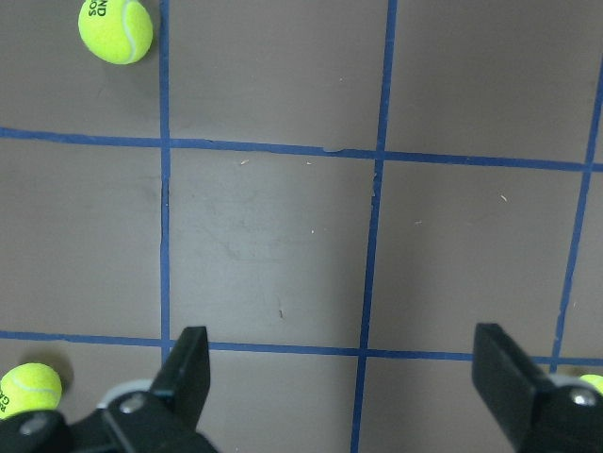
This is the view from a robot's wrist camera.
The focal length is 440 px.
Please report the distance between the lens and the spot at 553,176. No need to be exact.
0.50 m
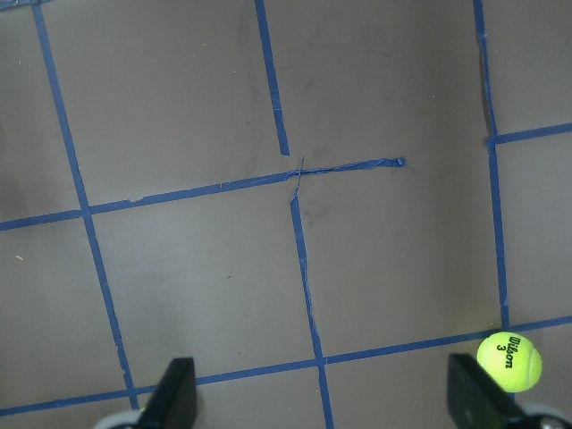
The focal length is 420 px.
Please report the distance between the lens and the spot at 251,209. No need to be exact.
0.49 m
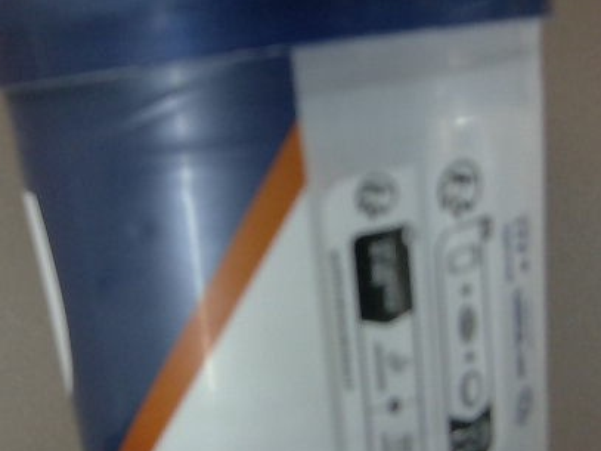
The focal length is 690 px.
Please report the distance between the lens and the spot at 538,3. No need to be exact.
0.10 m
